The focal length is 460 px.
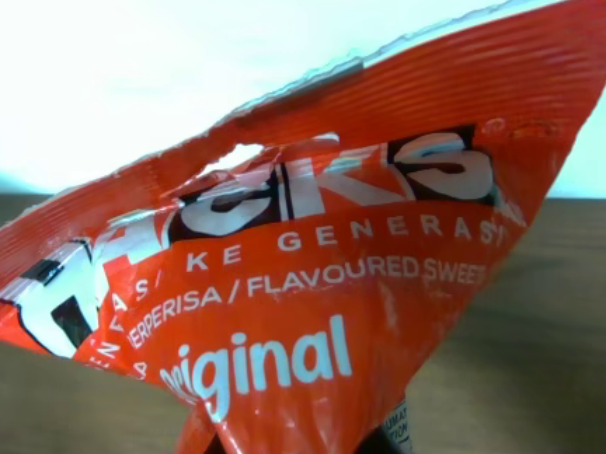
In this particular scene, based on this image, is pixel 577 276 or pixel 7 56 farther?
pixel 577 276

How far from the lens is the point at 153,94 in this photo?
0.370m

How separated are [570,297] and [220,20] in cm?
35.0

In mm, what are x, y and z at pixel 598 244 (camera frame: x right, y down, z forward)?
(260, 15, 405)

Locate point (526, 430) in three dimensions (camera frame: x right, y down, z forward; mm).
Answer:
(163, 149, 333)

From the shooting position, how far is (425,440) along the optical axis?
13.33 inches

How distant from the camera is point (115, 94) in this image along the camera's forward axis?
1.226ft

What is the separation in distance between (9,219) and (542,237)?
1.857 ft

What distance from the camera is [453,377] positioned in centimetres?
36.0

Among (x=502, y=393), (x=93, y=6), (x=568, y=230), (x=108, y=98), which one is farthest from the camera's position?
(x=568, y=230)

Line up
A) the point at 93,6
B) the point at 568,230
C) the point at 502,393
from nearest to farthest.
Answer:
the point at 93,6
the point at 502,393
the point at 568,230

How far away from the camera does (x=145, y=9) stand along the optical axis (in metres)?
0.302

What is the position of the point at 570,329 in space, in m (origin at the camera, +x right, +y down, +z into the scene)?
(0.215, 0.083, 0.368)

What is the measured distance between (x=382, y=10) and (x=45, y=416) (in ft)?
1.364

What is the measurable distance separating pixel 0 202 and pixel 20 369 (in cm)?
22.5

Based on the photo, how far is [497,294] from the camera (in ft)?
1.286

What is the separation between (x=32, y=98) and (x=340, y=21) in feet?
0.919

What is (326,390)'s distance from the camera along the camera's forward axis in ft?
0.218

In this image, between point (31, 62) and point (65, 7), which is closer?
point (65, 7)

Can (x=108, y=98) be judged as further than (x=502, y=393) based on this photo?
Yes

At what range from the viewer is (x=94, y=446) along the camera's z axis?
0.365 metres

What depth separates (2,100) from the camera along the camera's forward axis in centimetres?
39.9

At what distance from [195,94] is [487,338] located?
30.8 cm
